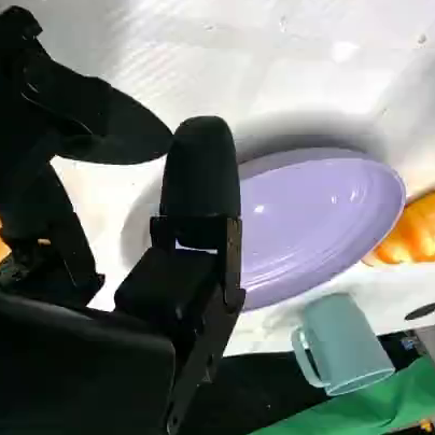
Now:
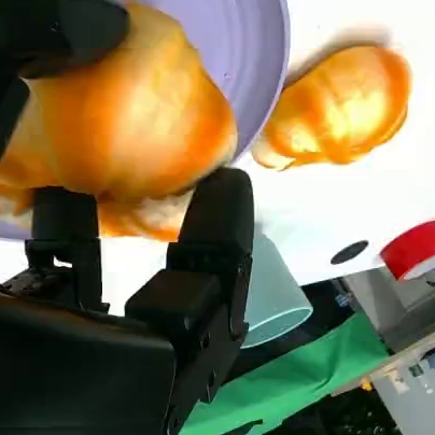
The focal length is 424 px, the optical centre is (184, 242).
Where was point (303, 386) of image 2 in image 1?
[366, 423]
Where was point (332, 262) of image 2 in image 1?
[406, 318]
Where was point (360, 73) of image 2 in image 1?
out of view
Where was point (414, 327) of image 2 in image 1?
out of view
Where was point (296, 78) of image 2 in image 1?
hidden
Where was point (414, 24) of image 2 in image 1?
out of view
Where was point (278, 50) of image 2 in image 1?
[394, 208]
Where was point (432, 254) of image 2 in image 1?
out of view
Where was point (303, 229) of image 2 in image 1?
[385, 296]
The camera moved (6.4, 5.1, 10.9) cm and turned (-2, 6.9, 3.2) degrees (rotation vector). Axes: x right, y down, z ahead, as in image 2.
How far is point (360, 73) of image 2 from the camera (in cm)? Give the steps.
Match in image 1: out of view, so can't triangulate
Depth by eye ~ 23.5 cm
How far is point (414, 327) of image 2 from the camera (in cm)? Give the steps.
Match in image 1: out of view, so can't triangulate
Depth by eye ~ 202.0 cm
